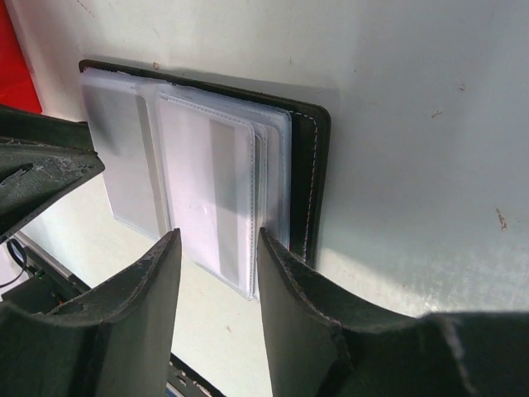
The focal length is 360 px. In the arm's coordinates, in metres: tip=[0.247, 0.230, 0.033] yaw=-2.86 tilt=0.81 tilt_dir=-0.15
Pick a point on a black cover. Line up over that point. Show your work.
Black cover: at (307, 166)
Going straight down, the gripper lands at: (238, 225)
Gap right in the picture: about 0.025 m
Gap up in the picture: about 0.037 m
Picture right, in the arm's axes = (cos(yaw), sin(yaw)) = (cos(-2.86), sin(-2.86)) = (-0.961, -0.278)
Picture up, in the arm's axes = (-sin(yaw), cos(yaw)) = (0.278, -0.961)
Move = gap right * picture right + gap up * picture up = 0.025 * (-0.961, -0.278) + 0.037 * (0.278, -0.961) = (-0.014, -0.043) m
New position = tip + move = (0.247, 0.230) + (-0.014, -0.043) = (0.233, 0.187) m
Length of the move = sqrt((-0.014)^2 + (-0.043)^2) = 0.045 m
Lined up already (within 0.02 m)? 0.045 >= 0.02, so no
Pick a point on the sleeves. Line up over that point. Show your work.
Sleeves: at (212, 191)
Going straight down, the gripper lands at: (238, 225)
Gap right in the picture: about -0.015 m
Gap up in the picture: about 0.012 m
Picture right, in the arm's axes = (cos(yaw), sin(yaw)) = (cos(-2.86), sin(-2.86)) = (-0.961, -0.278)
Picture up, in the arm's axes = (-sin(yaw), cos(yaw)) = (0.278, -0.961)
Move = gap right * picture right + gap up * picture up = -0.015 * (-0.961, -0.278) + 0.012 * (0.278, -0.961) = (0.018, -0.007) m
New position = tip + move = (0.247, 0.230) + (0.018, -0.007) = (0.265, 0.223) m
Length of the move = sqrt(0.018^2 + (-0.007)^2) = 0.019 m
Lined up already (within 0.02 m)? 0.019 < 0.02, so yes
